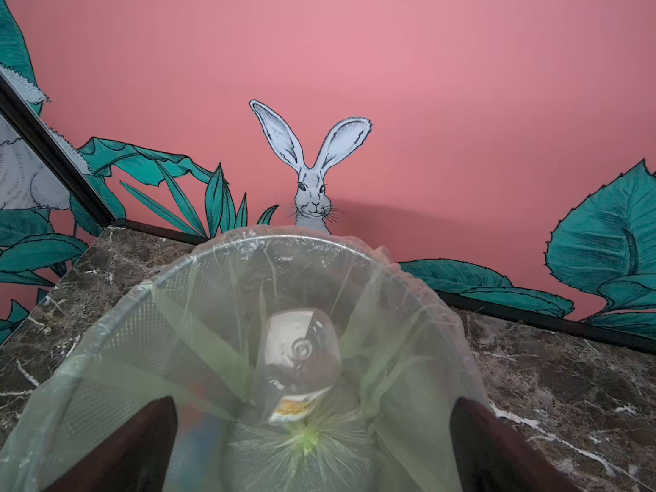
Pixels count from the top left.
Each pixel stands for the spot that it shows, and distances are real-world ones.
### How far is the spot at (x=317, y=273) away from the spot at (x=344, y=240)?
~4 cm

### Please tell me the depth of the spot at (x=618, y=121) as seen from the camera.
~31 cm

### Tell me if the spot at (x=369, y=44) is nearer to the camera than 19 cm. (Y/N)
N

